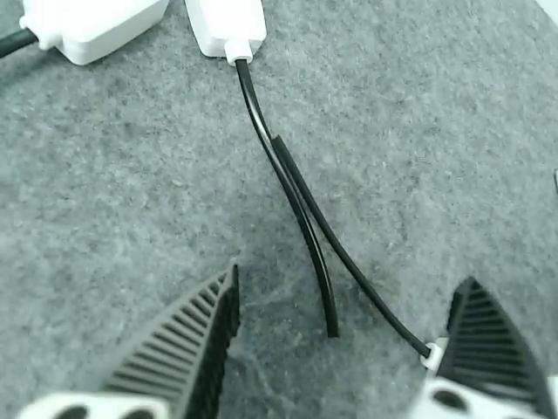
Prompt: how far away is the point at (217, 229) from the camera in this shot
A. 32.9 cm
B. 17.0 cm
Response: B

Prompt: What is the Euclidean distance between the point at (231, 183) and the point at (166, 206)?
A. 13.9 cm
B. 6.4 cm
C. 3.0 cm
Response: C

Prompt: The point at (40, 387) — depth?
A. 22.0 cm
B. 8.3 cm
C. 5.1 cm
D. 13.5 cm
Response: D

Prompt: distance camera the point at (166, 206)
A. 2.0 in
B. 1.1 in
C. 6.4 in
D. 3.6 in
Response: C

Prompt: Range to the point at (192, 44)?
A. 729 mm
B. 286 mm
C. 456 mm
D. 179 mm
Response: D

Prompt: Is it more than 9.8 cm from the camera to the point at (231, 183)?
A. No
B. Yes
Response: B

